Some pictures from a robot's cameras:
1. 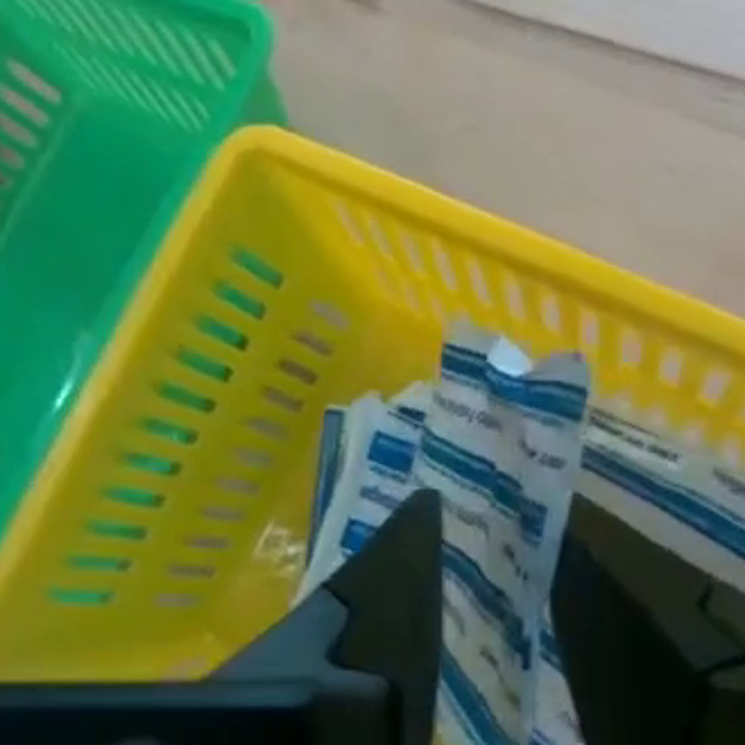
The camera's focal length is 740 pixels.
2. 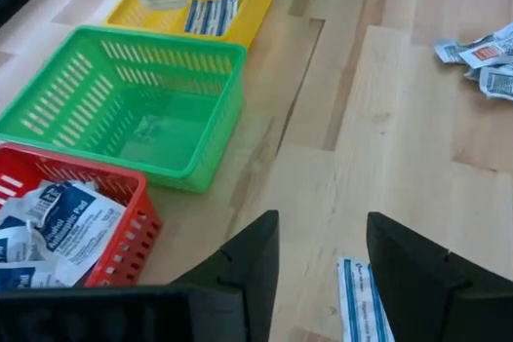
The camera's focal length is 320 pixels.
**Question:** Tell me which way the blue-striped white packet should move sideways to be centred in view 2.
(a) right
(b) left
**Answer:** (b)

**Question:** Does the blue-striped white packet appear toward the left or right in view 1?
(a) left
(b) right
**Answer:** (b)

